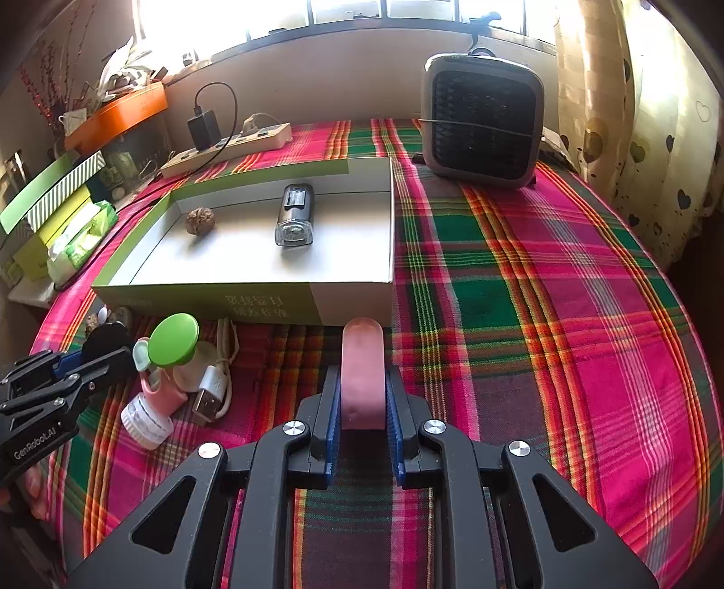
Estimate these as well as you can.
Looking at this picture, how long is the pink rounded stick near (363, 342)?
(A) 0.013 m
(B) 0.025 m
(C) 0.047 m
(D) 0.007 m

(C) 0.047 m

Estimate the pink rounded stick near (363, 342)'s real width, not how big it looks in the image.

0.017 m

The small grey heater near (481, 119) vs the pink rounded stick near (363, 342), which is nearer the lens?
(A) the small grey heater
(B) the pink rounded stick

(B) the pink rounded stick

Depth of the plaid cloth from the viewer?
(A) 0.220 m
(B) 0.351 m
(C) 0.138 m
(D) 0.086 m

(C) 0.138 m

